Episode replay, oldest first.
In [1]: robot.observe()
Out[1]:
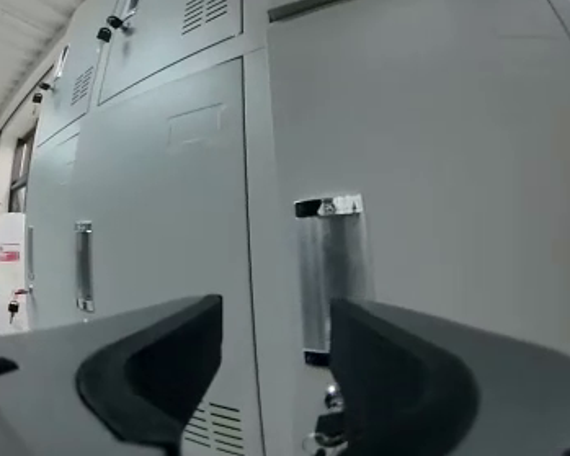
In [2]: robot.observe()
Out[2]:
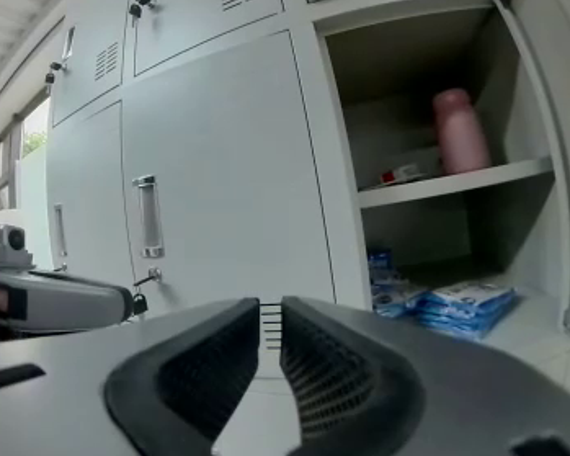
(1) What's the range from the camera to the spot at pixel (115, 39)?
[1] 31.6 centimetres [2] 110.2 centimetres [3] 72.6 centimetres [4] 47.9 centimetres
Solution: 1
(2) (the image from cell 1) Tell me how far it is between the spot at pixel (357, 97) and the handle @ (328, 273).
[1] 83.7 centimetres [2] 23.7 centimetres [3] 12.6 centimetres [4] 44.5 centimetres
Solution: 3
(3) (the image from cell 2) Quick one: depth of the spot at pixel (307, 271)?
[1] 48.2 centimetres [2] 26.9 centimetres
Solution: 2
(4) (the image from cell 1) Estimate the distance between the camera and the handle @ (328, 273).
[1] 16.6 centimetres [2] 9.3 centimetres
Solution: 1
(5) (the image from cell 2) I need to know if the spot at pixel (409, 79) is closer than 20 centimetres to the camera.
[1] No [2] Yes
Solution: 1
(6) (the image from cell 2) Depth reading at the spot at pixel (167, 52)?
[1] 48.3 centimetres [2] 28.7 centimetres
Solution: 2
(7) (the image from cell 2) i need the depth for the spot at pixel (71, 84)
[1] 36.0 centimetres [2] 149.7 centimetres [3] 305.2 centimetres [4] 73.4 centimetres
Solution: 1
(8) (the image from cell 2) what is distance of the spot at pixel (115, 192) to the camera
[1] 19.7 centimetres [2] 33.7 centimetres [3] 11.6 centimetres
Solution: 2
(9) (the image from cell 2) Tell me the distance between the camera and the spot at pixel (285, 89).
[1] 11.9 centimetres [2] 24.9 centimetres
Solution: 2
